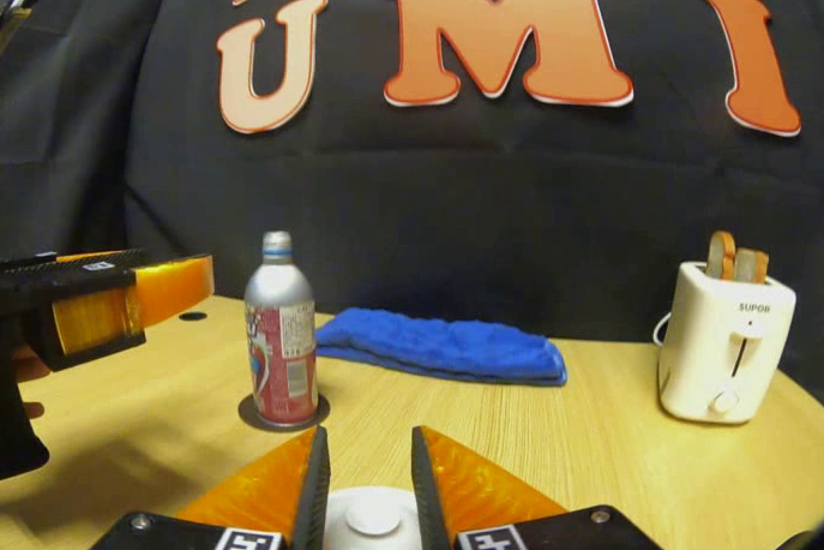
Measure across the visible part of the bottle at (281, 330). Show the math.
True span ≈ 5.8 cm
Edges: (247, 332), (314, 329)
Span in pixels = sqrt((314 - 247)^2 + (332 - 329)^2) = 67 px
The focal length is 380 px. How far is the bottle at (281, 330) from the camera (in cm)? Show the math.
Depth = focal length * true span / span in pixels = 380 * 5.8 / 67 = 32.9 cm
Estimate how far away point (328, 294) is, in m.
0.695
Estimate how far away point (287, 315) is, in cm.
31.0
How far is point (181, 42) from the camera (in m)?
0.763
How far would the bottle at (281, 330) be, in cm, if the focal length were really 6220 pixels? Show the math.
Depth = focal length * true span / span in pixels = 6220 * 5.8 / 67 = 538.4 cm
